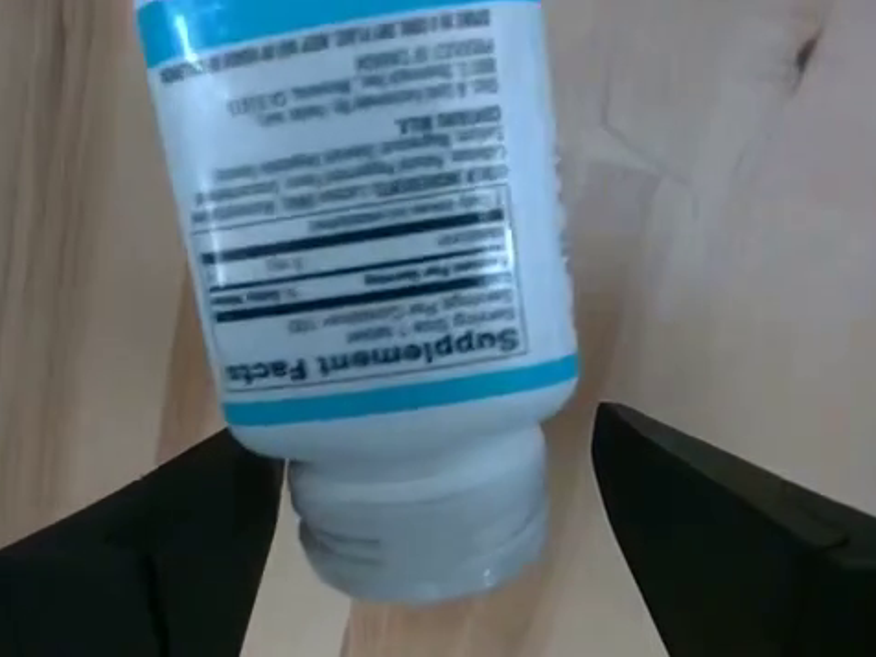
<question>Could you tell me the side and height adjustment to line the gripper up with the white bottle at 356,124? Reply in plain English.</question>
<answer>About 1.4 centimeters to the left and 5.4 centimeters up.</answer>
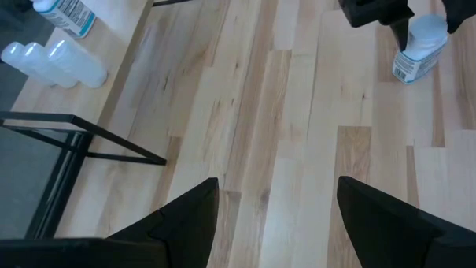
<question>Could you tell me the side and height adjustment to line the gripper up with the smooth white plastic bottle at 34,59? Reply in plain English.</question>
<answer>About 29.4 centimeters to the left and 4.7 centimeters up.</answer>
